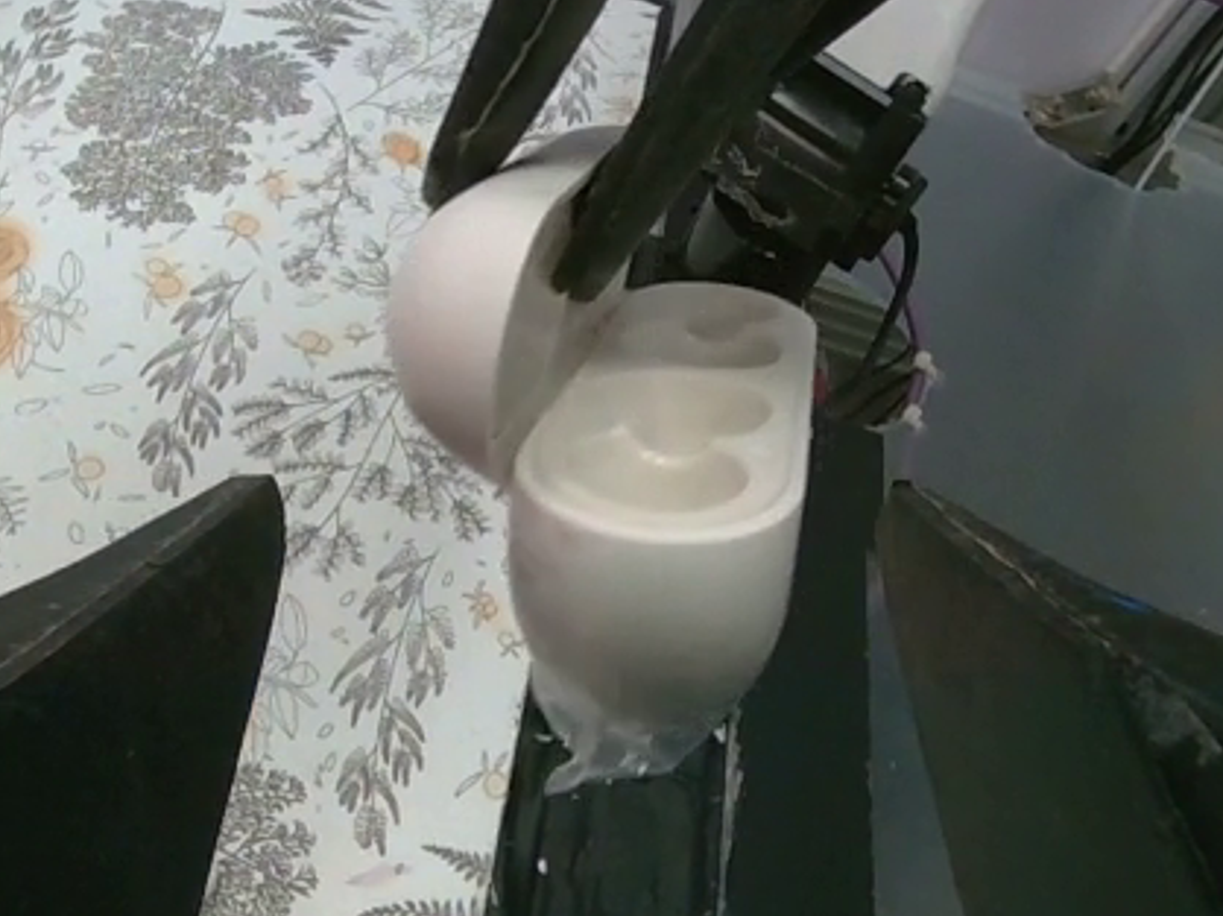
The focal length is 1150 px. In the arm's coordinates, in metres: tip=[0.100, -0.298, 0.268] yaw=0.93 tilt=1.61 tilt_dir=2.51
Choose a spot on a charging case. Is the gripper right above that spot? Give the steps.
Charging case: pixel (636, 417)
Where the gripper would land: (580, 506)
Gap right in the picture ≈ -0.007 m, after correcting for the viewing angle (in raw pixels, the point is right of the landing spot)
Gap up in the picture ≈ -0.022 m, after correcting for the viewing angle (in raw pixels, the point is above the landing spot)
Picture right, in the arm's axes = (cos(yaw), sin(yaw)) = (cos(0.93), sin(0.93)) = (0.598, 0.802)
Picture up, in the arm's axes = (-sin(yaw), cos(yaw)) = (-0.802, 0.598)
Move = gap right * picture right + gap up * picture up = -0.007 * (0.598, 0.802) + (-0.022) * (-0.802, 0.598) = (0.013, -0.019) m
Target = tip + move = (0.100, -0.298) + (0.013, -0.019) = (0.113, -0.317) m
Length of the move = sqrt(0.013^2 + (-0.019)^2) = 0.023 m
Lined up (within 0.02 m)? 0.023 >= 0.02, so no
